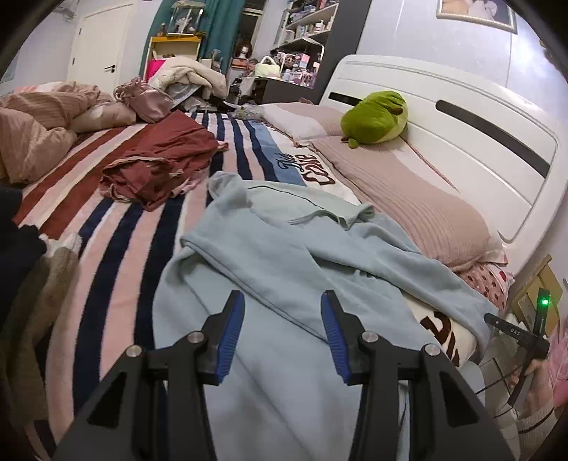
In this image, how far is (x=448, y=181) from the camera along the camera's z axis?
599mm

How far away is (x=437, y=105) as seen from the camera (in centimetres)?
59.4

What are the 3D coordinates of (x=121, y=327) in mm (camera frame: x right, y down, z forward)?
(-157, 85, 159)

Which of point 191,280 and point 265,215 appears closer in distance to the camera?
point 191,280

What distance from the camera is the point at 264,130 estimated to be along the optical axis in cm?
91.3

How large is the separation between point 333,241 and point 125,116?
3.181ft

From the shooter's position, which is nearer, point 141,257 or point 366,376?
point 366,376

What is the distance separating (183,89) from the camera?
1297 mm

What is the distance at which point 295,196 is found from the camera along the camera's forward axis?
0.427 m

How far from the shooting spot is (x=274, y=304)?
0.210 m

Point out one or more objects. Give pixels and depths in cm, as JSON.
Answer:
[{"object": "striped bed", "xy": [117, 244], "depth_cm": 23.4}]

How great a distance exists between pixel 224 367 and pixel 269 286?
0.497ft

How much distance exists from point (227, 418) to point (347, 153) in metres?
0.710

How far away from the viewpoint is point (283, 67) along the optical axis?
1.735 meters

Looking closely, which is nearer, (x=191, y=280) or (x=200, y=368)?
(x=200, y=368)

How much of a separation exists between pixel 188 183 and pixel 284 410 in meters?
0.395

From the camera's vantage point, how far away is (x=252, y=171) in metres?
0.509

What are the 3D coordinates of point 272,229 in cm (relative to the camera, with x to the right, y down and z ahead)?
(-1.2, -1.4, 29.4)
